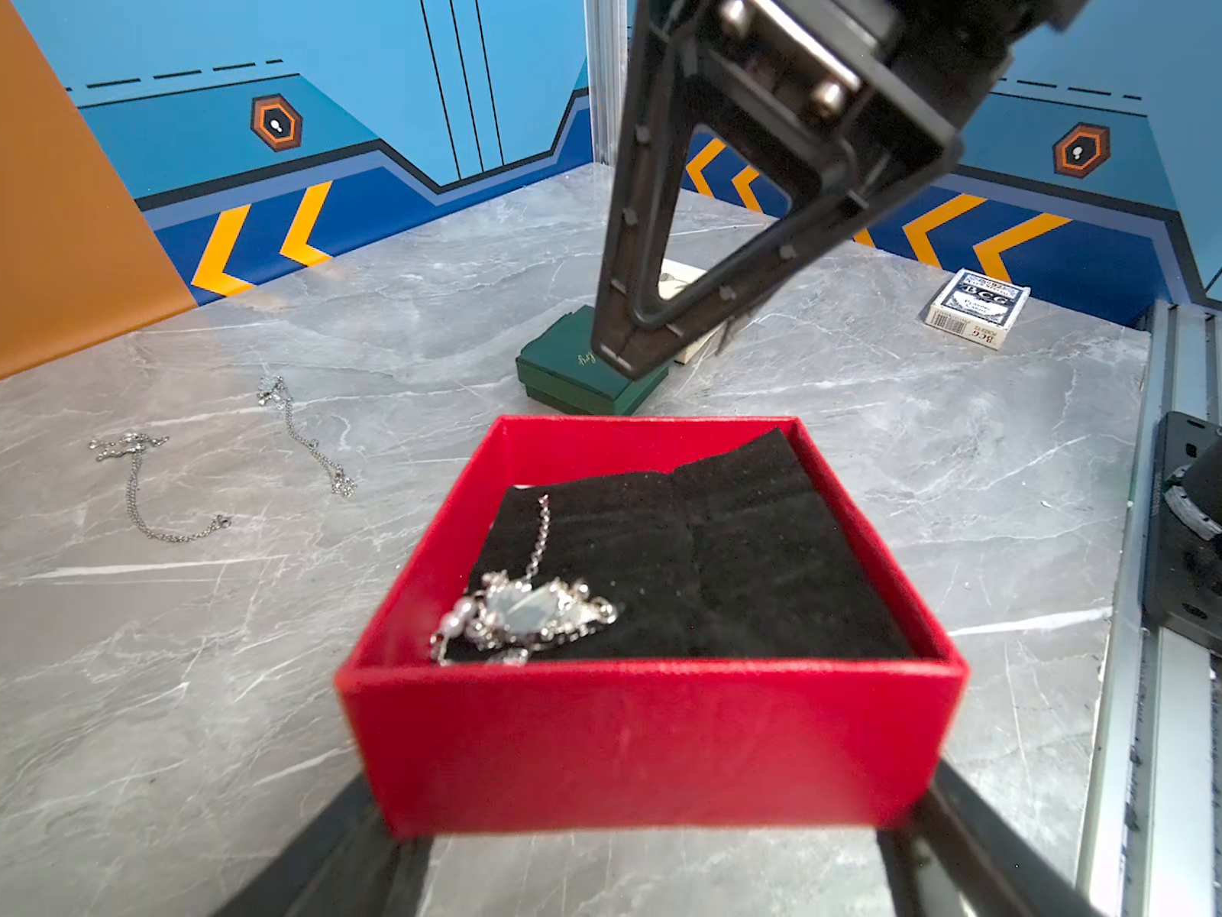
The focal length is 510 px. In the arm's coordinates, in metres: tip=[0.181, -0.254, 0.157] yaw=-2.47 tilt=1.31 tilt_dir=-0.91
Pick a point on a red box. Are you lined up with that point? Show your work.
Red box: at (691, 717)
Going straight down, the gripper lands at: (642, 901)
Error right in the picture ≈ 0.003 m
Error up in the picture ≈ -0.010 m (as if seen from straight overhead; perspective puts the point's pixel above the landing spot)
Picture right, in the arm's axes = (cos(yaw), sin(yaw)) = (cos(-2.47), sin(-2.47)) = (-0.783, -0.622)
Picture up, in the arm's axes = (-sin(yaw), cos(yaw)) = (0.622, -0.783)
Move = error right × picture right + error up × picture up = 0.003 × (-0.783, -0.622) + (-0.010) × (0.622, -0.783) = (-0.009, 0.006) m
New position = tip + move = (0.181, -0.254) + (-0.009, 0.006) = (0.172, -0.248) m
Length of the move = √((-0.009)² + 0.006²) = 0.011 m
Lined up (within 0.02 m)? 0.011 < 0.02, so yes
